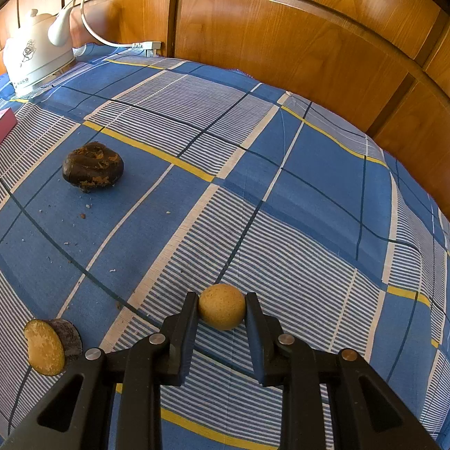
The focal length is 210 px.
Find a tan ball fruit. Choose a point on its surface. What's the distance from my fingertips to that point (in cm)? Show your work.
Where the fingertips would meet: at (222, 300), depth ≈ 12.9 cm
Tan ball fruit: at (222, 306), depth ≈ 10.6 cm
Ahead = object depth - fingertip depth = 10.6 - 12.9 = -2.3 cm
Right of the fingertips ≈ 0.0 cm
Down from the fingertips ≈ -0.3 cm
Straight-line distance = √(ahead² + right² + down²) = √((-2.3)² + 0.0² + (-0.3)²) = 2.3 cm
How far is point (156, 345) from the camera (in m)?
0.073
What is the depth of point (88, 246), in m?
0.125
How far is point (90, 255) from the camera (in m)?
0.123
